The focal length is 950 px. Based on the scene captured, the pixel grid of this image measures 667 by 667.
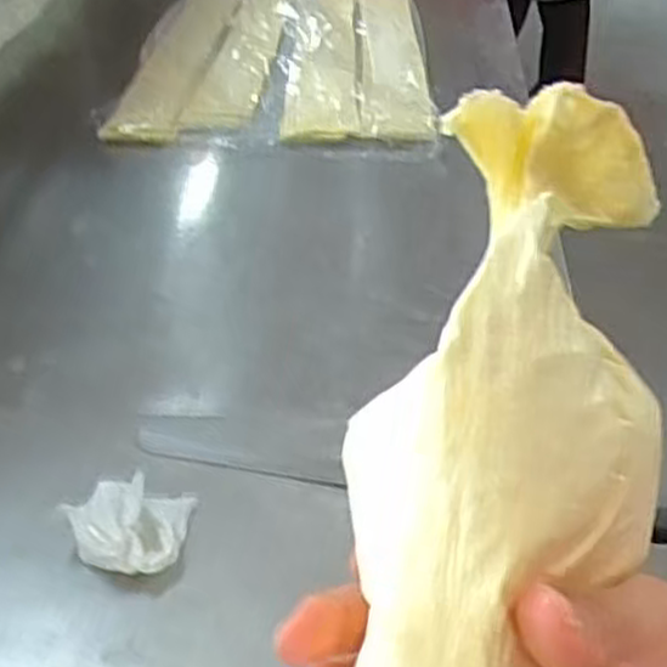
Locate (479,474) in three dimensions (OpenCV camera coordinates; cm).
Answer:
(3.3, 3.2, 21.4)

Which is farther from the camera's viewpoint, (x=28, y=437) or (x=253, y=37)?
(x=253, y=37)

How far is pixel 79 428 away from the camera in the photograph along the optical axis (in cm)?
77.4

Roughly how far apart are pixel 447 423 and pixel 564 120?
13.4cm

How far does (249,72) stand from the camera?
54.44 inches

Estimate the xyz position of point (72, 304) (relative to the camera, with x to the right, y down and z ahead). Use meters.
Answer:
(-0.249, -0.027, 0.922)

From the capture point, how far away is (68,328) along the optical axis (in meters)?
0.89

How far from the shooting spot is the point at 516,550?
0.699 feet

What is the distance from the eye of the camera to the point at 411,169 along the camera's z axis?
1.18 metres

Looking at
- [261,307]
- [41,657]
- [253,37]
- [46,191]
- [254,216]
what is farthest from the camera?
[253,37]

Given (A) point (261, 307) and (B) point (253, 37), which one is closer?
(A) point (261, 307)

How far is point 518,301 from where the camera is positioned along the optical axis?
226mm

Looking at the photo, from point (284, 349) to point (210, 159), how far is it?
38.7cm

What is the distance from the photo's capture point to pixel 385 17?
5.114 feet

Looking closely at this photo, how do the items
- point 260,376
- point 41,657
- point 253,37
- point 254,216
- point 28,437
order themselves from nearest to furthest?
point 41,657 → point 28,437 → point 260,376 → point 254,216 → point 253,37

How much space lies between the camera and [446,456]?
0.706 feet

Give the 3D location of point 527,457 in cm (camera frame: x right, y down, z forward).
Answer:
(4.5, 2.9, 21.6)

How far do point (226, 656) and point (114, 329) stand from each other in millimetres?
399

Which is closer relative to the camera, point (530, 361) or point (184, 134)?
point (530, 361)

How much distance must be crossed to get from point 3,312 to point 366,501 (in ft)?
2.54

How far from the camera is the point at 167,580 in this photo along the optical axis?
645 mm

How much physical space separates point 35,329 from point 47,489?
221mm

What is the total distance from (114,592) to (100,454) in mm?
135
